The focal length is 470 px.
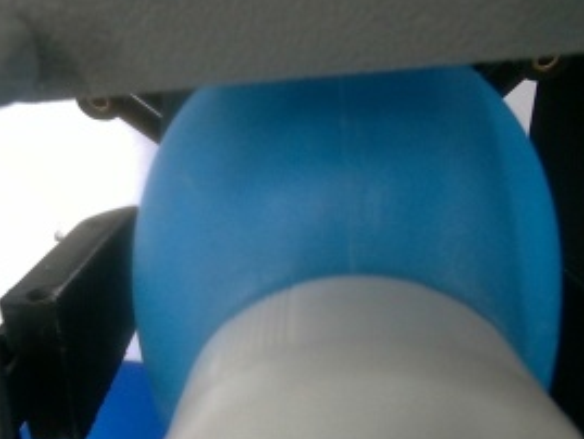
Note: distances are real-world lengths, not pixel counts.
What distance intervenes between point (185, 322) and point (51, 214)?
9.39 inches

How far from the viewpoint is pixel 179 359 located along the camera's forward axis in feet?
0.23

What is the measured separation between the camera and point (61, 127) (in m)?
0.25

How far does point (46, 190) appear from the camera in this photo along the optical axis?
0.27 metres

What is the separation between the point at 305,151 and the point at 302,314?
2.3cm

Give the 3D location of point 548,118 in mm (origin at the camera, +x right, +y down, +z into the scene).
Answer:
(171, -67, 326)

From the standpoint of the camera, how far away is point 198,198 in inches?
2.82

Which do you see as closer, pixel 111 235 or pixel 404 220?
pixel 404 220

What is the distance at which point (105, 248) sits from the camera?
0.273ft

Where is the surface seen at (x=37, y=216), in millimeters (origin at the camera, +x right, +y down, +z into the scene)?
(-152, -2, 272)

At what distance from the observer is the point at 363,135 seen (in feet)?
0.22

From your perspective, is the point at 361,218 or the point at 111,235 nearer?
the point at 361,218

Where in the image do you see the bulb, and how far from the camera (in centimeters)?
(344, 231), 6.6 centimeters

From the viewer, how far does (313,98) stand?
0.225 feet

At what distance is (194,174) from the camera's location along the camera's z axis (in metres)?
0.07

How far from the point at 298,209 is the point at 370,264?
0.041ft

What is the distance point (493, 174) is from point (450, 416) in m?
0.04
